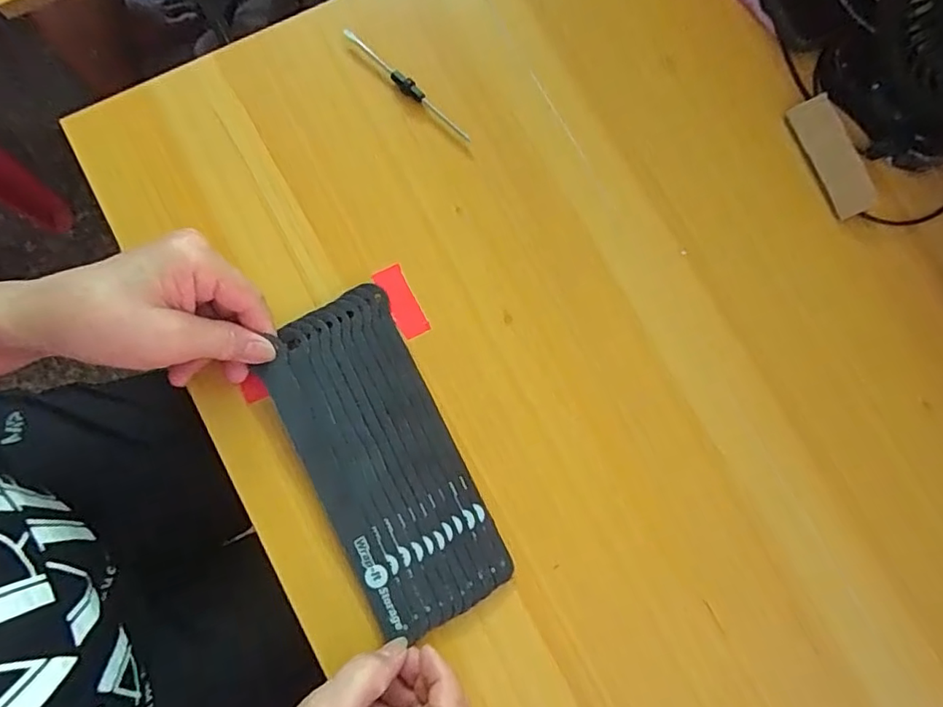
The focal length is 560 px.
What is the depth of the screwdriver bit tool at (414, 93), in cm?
38.1
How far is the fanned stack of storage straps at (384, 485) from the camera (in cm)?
33.7
